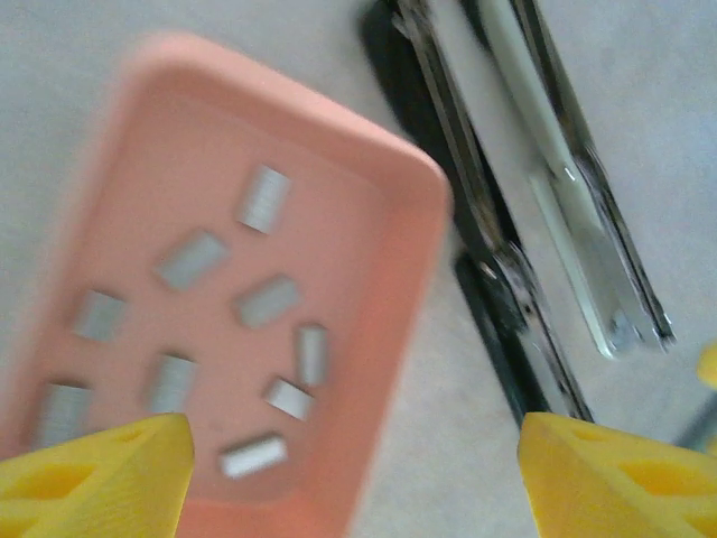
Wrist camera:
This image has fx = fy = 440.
### How far does the spot at pixel (93, 18) lie from the point of view of this shot?
16.4 centimetres

### Let me know whether the spot at pixel (254, 509) is farther from the camera than 27 centimetres. Write 1 for yes and 0 for no.
0

### How far is the spot at pixel (260, 176) from where the picture was taken?
19.5 centimetres

### how far between the spot at pixel (254, 509) and the spot at pixel (156, 361)
8.6 centimetres

### Which sits in front relative to the camera, the spot at pixel (579, 30) or the spot at pixel (156, 361)?
the spot at pixel (156, 361)

